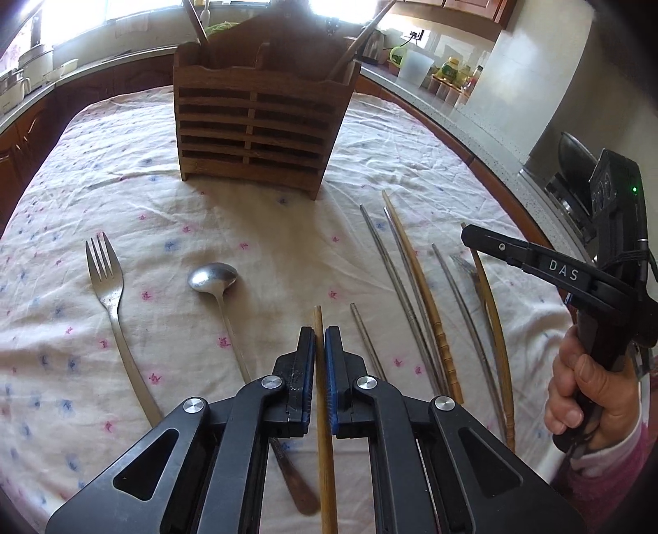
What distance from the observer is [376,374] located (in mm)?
155

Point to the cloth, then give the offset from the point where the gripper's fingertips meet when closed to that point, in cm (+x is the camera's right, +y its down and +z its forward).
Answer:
(246,222), offset (-5.8, -7.4, 7.3)

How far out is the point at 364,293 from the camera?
0.191 m

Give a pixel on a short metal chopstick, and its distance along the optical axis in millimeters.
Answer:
[365, 336], 169 millimeters

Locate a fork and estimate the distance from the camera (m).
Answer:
[107,283], 0.138 m

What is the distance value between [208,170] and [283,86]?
10.8 cm

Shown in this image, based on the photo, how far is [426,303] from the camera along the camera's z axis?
7.82 inches

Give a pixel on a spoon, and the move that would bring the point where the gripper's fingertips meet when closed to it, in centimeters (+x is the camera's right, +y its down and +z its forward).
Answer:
(214,279), offset (-6.8, -2.8, 3.1)

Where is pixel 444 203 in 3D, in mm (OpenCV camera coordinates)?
(176, -91, 310)

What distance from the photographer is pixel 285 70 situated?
0.157m

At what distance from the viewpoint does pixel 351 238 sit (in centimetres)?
22.2

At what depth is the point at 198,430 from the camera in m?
0.051

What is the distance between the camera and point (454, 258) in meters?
0.247

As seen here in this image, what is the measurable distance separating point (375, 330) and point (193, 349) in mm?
123

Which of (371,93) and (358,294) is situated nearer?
(358,294)

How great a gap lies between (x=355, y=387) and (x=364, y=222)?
19.4cm

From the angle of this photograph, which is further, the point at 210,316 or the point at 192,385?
the point at 210,316

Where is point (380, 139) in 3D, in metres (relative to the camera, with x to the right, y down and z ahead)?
(0.109, -0.224, 0.385)

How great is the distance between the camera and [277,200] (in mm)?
229

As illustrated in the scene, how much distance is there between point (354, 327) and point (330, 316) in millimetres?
19

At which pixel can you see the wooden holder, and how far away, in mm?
[255, 127], 182 mm
